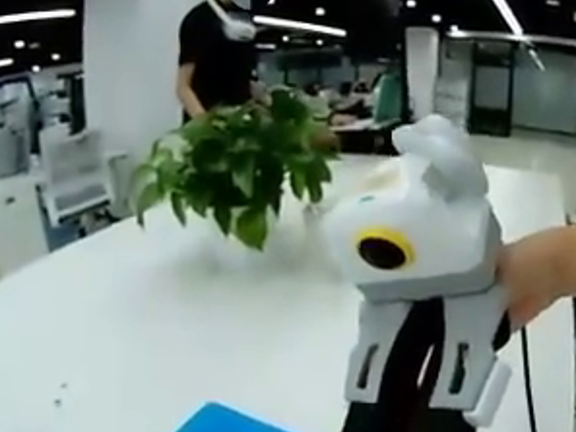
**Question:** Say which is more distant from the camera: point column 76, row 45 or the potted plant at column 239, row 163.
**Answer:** Point column 76, row 45

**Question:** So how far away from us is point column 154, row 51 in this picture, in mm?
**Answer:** Roughly 2721 mm

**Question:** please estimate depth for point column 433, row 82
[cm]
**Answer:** Roughly 539.6 cm

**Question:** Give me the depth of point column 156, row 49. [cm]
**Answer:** Roughly 272.9 cm

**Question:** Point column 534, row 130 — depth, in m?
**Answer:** Roughly 4.839 m

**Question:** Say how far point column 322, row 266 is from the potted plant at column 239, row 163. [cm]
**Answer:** Roughly 25.6 cm

